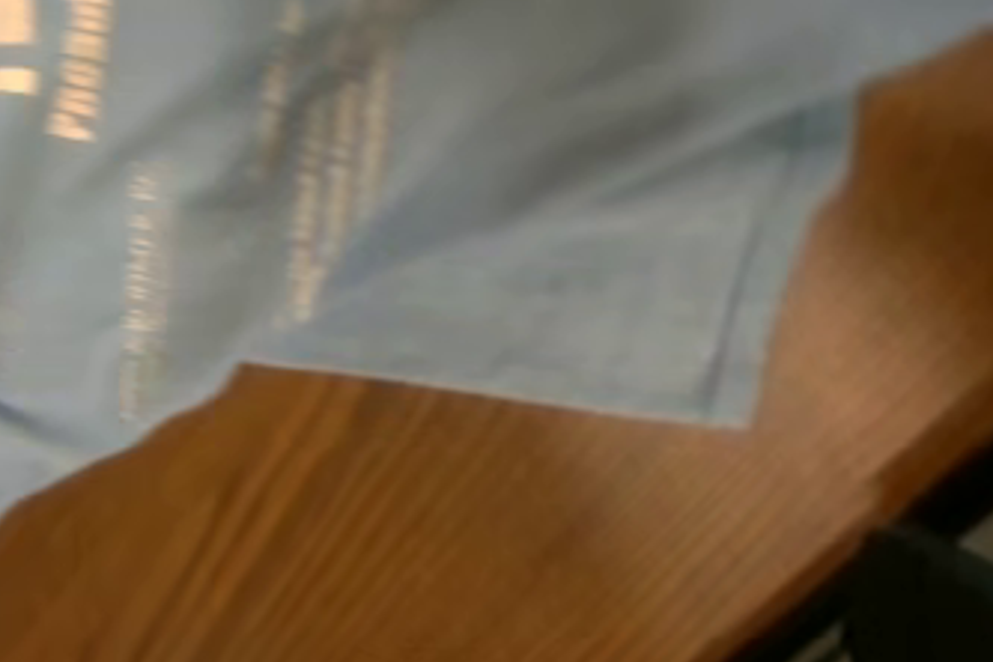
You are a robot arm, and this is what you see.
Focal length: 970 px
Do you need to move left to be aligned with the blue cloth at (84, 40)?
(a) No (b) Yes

b

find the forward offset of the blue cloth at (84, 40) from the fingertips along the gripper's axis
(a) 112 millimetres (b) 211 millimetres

b

